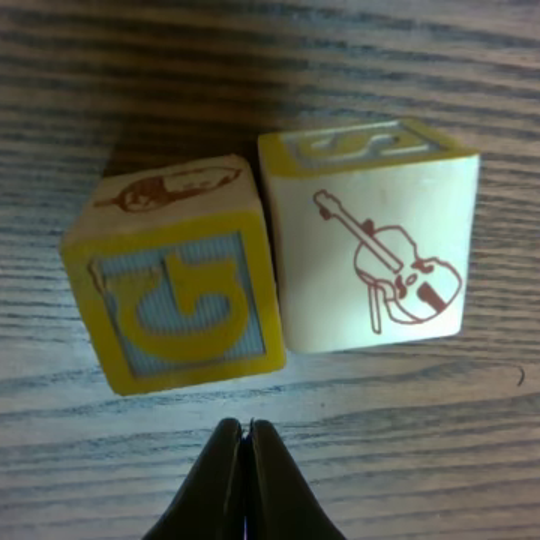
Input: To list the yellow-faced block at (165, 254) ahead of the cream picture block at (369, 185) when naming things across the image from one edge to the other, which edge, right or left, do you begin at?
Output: Left.
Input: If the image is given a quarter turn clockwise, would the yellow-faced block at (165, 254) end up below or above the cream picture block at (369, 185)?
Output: Above.
